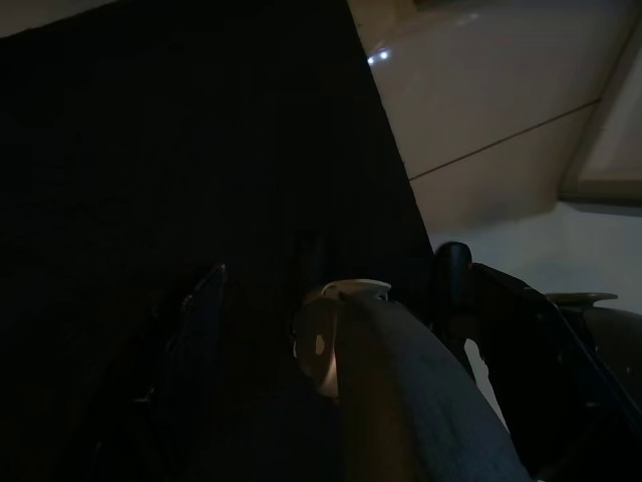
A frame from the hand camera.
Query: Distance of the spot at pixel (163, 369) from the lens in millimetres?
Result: ~70 mm.
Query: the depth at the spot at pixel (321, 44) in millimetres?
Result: ~635 mm.
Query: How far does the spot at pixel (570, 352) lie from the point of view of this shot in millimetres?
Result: ~72 mm.
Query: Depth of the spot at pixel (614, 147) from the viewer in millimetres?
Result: ~697 mm.
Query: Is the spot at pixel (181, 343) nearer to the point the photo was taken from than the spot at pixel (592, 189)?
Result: Yes.
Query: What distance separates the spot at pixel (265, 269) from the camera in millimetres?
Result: ~665 mm.
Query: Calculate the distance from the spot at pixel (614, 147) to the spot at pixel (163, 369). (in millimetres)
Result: ~851 mm.
